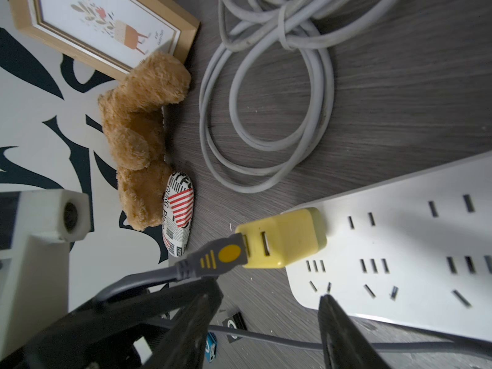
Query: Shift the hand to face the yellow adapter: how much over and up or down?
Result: Approximately 0.9 cm right and 1.2 cm up.
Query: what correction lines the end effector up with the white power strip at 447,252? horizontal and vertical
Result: Go 8.2 cm right and 2.0 cm up.
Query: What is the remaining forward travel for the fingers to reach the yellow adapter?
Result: 2.9 cm more.
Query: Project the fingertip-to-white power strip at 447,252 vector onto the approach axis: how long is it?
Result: 1.0 cm along the approach axis.
